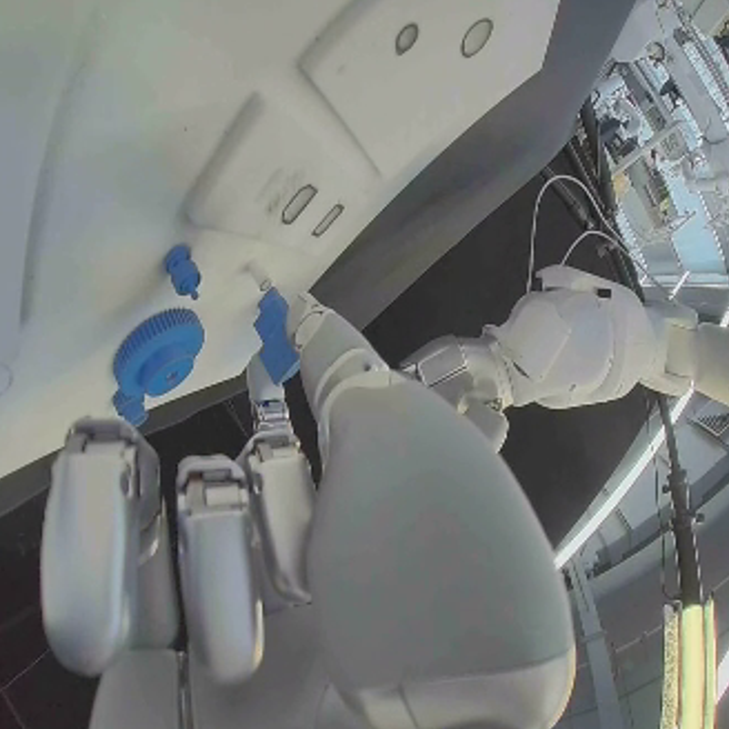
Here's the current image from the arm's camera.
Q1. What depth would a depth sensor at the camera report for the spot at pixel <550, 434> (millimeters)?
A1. 1003 mm

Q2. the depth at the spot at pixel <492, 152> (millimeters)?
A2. 296 mm

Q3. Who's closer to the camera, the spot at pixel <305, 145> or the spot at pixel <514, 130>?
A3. the spot at pixel <305, 145>

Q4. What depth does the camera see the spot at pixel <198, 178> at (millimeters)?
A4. 103 mm

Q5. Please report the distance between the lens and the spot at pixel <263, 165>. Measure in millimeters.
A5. 118 mm

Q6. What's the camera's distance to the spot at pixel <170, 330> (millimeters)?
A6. 147 mm

